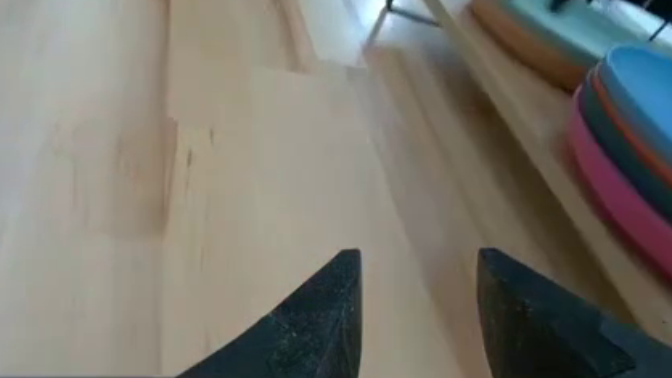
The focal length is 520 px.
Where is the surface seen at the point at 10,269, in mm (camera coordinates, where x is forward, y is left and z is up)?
(172, 102, -25)

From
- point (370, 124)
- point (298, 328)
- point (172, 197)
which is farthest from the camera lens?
point (370, 124)

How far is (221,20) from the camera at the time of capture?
33.7cm

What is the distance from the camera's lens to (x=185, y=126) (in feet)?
0.82

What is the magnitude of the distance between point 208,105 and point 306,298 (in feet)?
0.67

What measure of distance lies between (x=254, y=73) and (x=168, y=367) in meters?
0.19

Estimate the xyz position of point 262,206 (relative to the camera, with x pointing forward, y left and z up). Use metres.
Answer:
(0.232, 0.031, -0.008)

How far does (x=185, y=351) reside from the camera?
173 mm

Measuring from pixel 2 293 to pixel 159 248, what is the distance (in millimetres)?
49

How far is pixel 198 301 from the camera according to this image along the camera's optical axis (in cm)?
18.7

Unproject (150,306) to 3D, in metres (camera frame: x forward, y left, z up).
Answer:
(0.180, 0.061, -0.039)

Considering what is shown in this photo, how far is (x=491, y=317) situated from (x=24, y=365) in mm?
132

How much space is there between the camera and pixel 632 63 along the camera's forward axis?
274 millimetres

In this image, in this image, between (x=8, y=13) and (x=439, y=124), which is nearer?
(x=8, y=13)

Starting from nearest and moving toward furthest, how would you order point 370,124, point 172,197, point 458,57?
point 172,197
point 370,124
point 458,57

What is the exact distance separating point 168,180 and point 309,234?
63mm

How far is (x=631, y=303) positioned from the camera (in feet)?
0.70

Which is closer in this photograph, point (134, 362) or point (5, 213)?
point (134, 362)

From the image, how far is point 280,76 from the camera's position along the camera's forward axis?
0.32 metres

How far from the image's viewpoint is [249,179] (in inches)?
9.49

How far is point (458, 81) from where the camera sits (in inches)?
16.13

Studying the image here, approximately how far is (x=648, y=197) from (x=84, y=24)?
28.6 centimetres

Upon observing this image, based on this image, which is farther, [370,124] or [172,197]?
[370,124]
